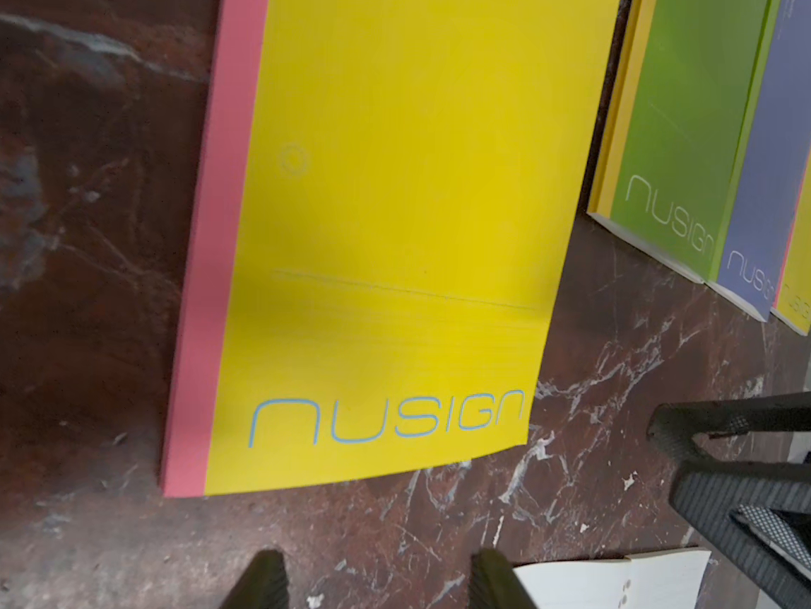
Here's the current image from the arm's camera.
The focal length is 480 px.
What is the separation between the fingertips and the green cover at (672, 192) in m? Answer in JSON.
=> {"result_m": 0.239}
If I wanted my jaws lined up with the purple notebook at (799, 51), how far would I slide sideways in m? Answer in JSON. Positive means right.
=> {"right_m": 0.301}
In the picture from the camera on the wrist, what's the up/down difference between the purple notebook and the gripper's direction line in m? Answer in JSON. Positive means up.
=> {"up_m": 0.086}
